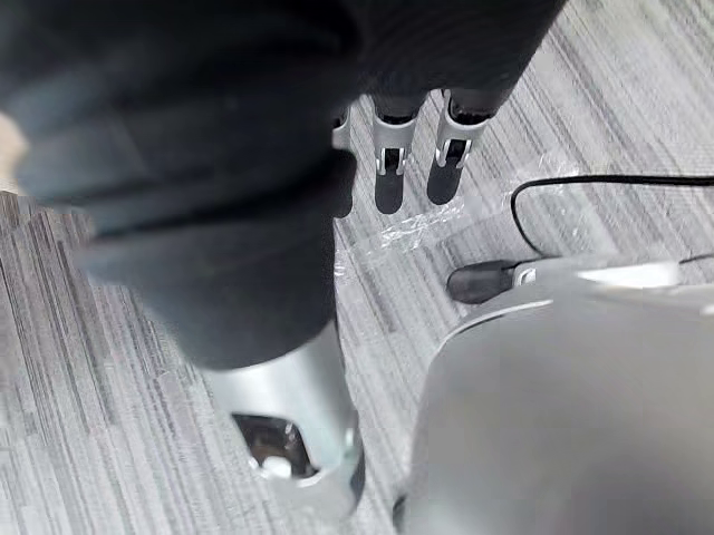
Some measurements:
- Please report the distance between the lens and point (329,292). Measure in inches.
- The depth is 2.2 in.
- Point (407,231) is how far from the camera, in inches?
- 23.2 in.
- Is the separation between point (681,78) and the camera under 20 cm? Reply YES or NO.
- NO
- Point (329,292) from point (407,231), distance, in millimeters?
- roughly 552 mm
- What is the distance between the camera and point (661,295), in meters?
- Close to 0.150 m.
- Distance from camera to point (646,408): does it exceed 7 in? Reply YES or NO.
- NO
